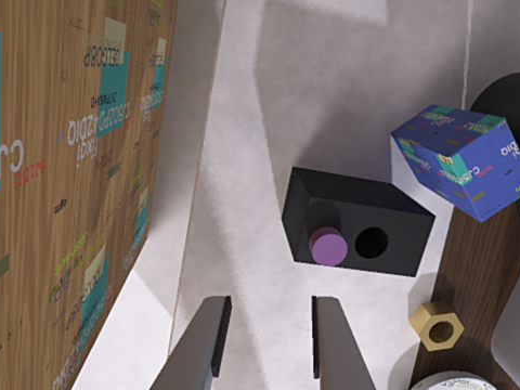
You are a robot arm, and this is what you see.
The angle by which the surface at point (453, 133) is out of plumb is 0°.
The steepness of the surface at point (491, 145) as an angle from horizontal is 0°.
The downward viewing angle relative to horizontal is 71°.
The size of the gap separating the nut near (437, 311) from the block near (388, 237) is 9 centimeters.
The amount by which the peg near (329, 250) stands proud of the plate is 1 centimeter.
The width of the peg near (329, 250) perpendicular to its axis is 2 centimeters.
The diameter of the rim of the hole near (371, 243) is 2 centimeters.
